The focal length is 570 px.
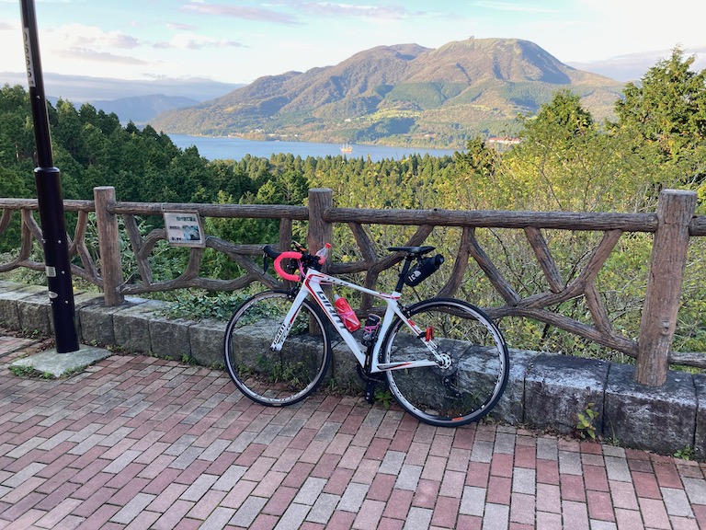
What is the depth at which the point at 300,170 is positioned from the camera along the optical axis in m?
59.1

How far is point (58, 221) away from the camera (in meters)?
4.77

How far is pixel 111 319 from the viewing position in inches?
204

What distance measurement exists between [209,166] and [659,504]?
177ft

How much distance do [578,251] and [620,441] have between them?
8.70ft

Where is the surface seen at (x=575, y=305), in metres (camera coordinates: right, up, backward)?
(2.21, -0.40, -5.66)

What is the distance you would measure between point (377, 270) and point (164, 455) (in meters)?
1.90

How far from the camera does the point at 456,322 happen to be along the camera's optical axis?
6.16 metres

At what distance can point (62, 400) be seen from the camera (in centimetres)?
413

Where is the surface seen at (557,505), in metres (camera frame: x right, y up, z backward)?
(1.02, -1.20, -2.84)

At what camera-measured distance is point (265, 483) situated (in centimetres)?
306

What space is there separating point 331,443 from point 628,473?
1.68m

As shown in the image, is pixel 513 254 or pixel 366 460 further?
pixel 513 254

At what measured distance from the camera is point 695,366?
11.3 ft

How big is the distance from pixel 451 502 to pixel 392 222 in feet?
6.25

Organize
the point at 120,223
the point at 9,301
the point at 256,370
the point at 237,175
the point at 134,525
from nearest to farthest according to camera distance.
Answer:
the point at 134,525 → the point at 256,370 → the point at 9,301 → the point at 120,223 → the point at 237,175

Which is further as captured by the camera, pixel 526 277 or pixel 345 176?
pixel 345 176

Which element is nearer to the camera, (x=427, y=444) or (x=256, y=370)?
(x=427, y=444)

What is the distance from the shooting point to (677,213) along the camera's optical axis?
3.24m

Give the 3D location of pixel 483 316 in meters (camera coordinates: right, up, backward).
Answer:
(0.84, -0.33, -3.64)

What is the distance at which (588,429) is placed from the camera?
136 inches

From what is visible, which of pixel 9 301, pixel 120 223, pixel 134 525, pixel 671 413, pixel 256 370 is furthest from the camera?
pixel 120 223

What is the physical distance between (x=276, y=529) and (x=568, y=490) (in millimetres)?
1510
